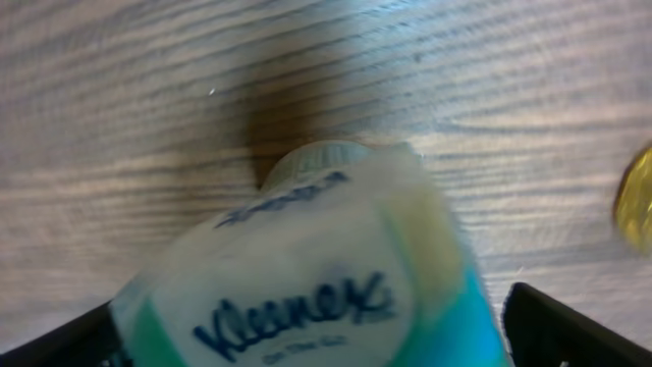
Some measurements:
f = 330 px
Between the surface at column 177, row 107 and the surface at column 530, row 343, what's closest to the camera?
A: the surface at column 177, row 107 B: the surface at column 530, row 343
B
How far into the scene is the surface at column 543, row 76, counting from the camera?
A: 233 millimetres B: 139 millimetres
B
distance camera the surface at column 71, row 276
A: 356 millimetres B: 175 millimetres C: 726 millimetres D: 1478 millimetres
B
